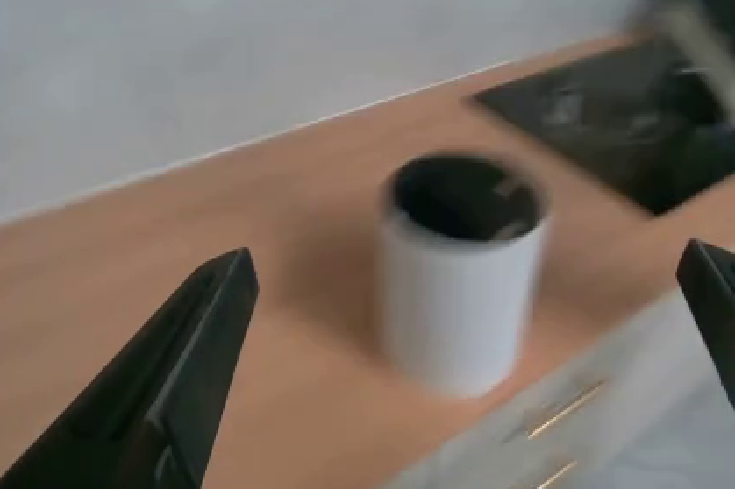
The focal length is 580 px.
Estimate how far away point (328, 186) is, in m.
0.823
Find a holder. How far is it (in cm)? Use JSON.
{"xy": [462, 318], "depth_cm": 48.9}
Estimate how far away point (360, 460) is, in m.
0.527
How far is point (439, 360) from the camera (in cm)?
53.6
